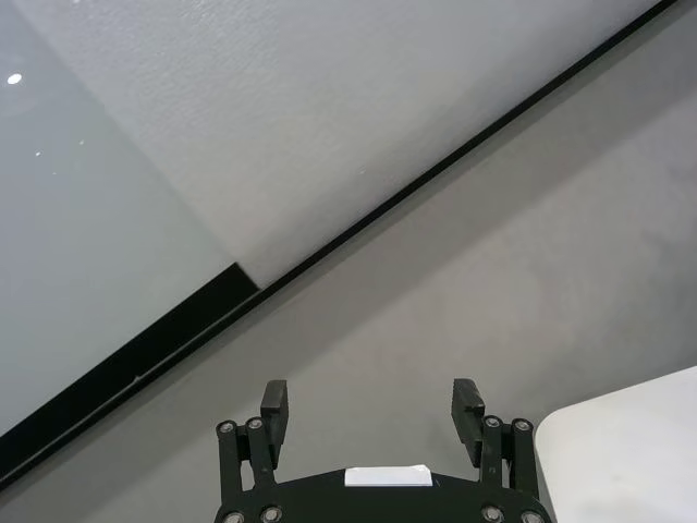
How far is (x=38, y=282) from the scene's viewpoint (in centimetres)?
47.6

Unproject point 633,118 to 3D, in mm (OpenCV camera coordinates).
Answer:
(378, -192, 552)

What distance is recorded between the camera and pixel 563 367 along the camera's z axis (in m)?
0.646

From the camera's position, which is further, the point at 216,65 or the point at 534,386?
the point at 534,386

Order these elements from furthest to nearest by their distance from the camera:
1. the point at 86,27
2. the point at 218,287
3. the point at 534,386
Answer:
the point at 534,386, the point at 218,287, the point at 86,27

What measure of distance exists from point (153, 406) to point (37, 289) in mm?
204

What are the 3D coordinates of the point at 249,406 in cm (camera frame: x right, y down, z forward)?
(-12.8, 19.2, 58.2)

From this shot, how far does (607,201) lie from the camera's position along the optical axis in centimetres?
58.0

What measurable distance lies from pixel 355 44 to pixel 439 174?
0.593 ft

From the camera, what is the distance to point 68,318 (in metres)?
0.497

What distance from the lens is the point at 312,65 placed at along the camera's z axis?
0.456 meters

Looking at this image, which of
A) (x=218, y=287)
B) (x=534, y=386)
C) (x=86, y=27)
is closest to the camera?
(x=86, y=27)

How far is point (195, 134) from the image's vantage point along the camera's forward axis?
1.497 ft

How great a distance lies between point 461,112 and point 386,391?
15.06 inches

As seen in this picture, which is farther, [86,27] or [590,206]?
[590,206]

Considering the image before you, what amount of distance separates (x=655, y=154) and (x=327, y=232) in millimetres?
458

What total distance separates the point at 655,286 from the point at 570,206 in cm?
20.0

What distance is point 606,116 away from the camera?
0.546 metres

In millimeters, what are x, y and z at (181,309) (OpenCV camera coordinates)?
(-197, 53, 517)

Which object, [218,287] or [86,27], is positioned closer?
[86,27]

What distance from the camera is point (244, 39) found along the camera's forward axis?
0.436 metres

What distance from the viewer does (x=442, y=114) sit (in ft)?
1.623

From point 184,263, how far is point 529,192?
0.445 meters
